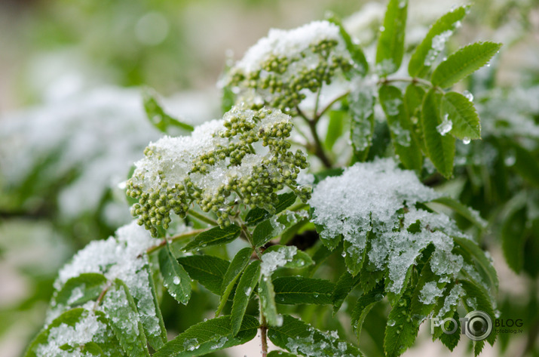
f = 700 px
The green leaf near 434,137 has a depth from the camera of 31 centimetres.
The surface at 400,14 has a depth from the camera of 33 centimetres.
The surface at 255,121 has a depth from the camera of 28 centimetres.
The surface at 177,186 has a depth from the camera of 28 centimetres.
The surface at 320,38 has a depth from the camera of 33 centimetres.
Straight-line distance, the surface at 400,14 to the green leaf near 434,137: 6 centimetres.
